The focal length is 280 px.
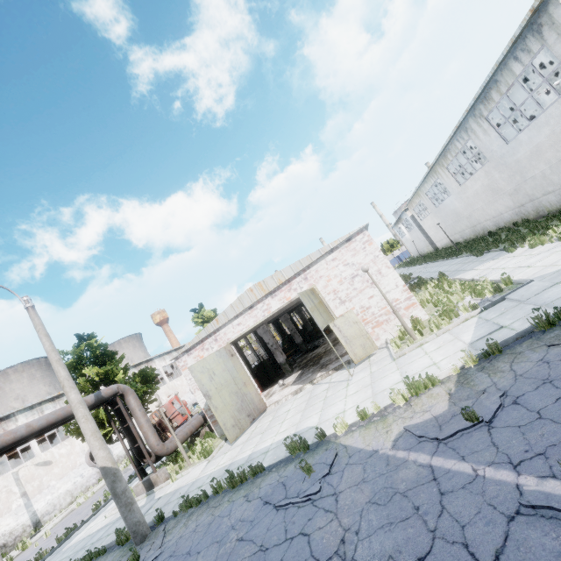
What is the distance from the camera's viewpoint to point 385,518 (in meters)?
4.16

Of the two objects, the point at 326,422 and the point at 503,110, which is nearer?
the point at 326,422

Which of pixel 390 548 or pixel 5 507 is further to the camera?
pixel 5 507

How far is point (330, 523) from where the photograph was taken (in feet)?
15.5

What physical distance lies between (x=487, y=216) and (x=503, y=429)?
2447cm

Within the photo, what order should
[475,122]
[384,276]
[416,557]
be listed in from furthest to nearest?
[475,122], [384,276], [416,557]

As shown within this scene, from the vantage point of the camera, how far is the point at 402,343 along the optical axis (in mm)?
11352

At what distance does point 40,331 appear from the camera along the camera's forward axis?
9.70 m

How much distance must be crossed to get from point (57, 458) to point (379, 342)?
32.2 metres

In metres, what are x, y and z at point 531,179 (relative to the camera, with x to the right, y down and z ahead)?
(14.69, -5.92, 16.41)

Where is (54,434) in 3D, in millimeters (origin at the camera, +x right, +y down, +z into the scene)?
(-34526, 23531, 42906)

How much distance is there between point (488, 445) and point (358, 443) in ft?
9.45

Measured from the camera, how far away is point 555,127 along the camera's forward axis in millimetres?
13125

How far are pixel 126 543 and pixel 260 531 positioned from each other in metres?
7.03

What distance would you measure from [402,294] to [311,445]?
7.89 meters

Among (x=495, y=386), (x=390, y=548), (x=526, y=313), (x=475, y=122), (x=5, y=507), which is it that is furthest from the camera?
(x=5, y=507)

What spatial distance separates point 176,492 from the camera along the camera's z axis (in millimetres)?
11086

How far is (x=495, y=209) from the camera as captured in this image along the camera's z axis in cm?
2161

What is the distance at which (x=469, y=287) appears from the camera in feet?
37.3

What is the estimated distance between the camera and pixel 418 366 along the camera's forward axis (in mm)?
8359

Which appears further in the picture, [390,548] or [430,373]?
[430,373]

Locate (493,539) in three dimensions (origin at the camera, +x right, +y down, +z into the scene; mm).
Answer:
(2339, 2839, 3074)

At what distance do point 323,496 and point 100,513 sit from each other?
17.3 meters
